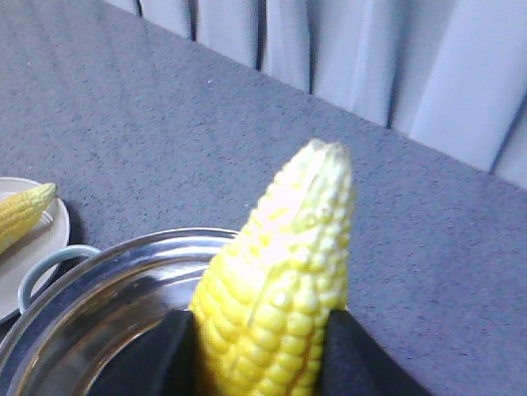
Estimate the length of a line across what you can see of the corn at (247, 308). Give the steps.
Physical size ≈ 3.4 cm
Endpoints: (190, 303), (326, 316)
Apparent size = sqrt((326 - 190)^2 + (316 - 303)^2) = 137 px
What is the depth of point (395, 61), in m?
0.540
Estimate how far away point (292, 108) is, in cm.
64.8
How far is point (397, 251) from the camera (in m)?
0.503
